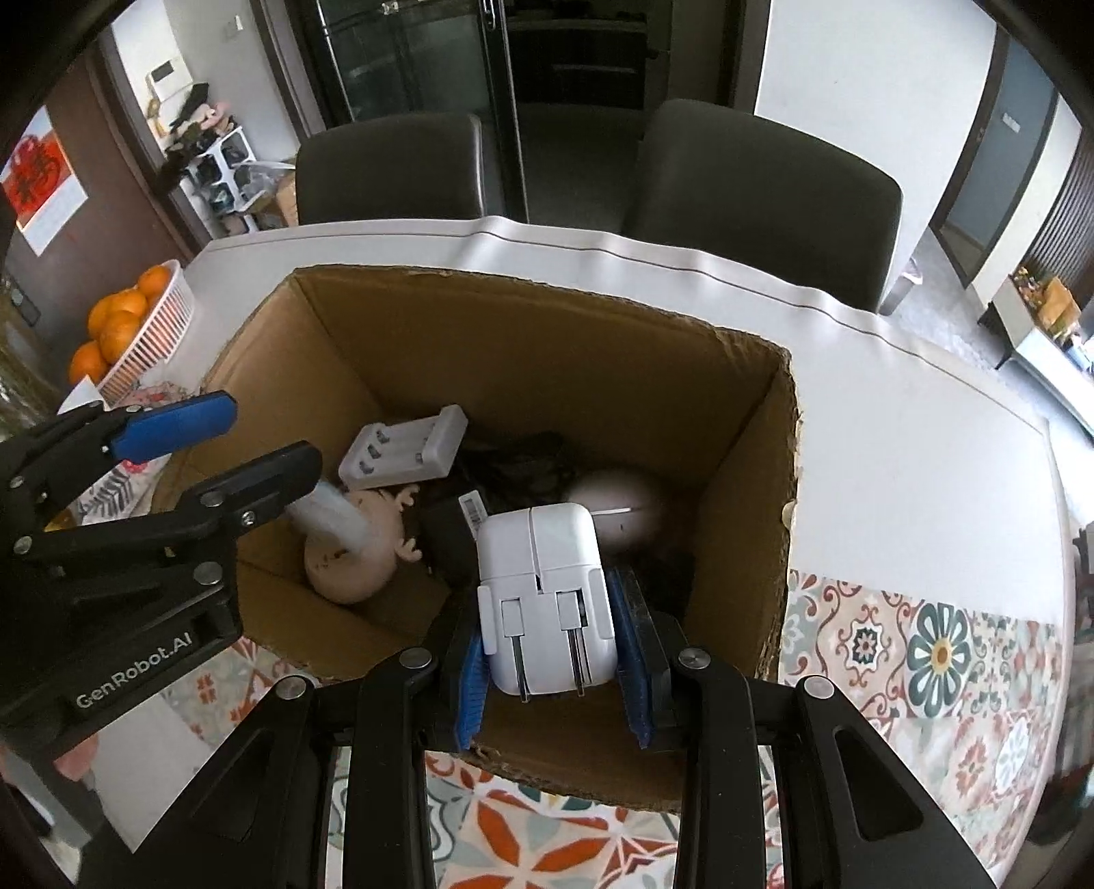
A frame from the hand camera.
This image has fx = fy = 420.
Q: what's the real distance the beige round deer figurine seen at (348, 567) to the pale ball seen at (615, 510)
Tell me briefly.
A: About 151 millimeters apart.
Q: What gripper opening do I need for the white plug adapter? Tell me briefly.
A: Just about 29 millimeters.
Q: Compare the depth of the pale ball and the open cardboard box. Which is farther? Answer in a sentence.
A: The farther one is the pale ball.
Q: Distance of the white battery charger seen at (406, 448) relative to the open cardboard box seen at (751, 422)? Tell me briefly.
A: Close to 184 millimeters.
